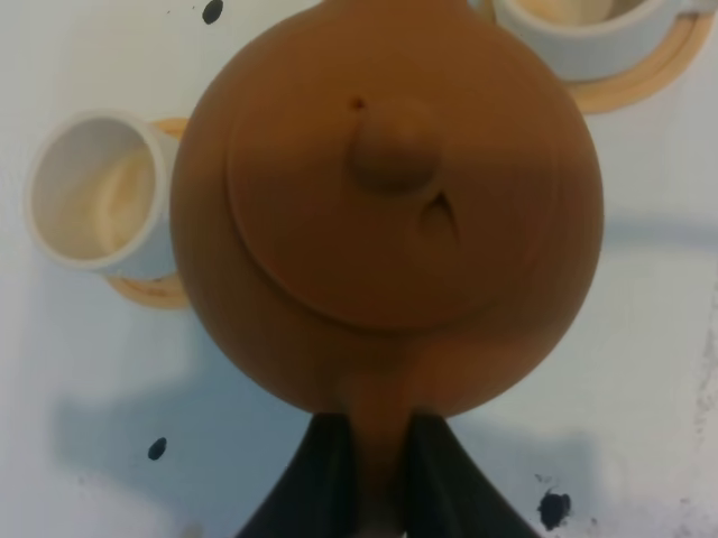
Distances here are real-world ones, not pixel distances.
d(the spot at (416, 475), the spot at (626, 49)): 16.0 centimetres
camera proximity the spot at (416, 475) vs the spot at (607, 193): The spot at (416, 475)
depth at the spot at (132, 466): 25.9 centimetres
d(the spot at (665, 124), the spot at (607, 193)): 2.7 centimetres
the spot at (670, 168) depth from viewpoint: 21.1 centimetres
